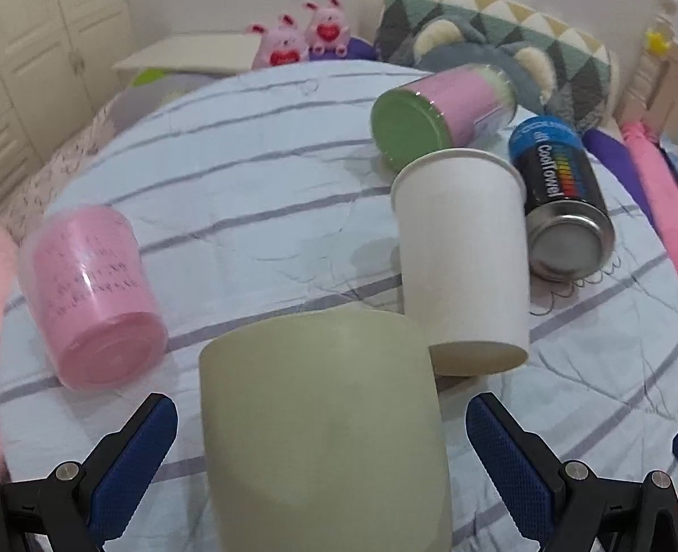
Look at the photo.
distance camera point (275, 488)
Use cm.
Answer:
I'd estimate 7.0 cm.
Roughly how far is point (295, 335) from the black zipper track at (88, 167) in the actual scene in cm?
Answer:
I can't see the black zipper track here.
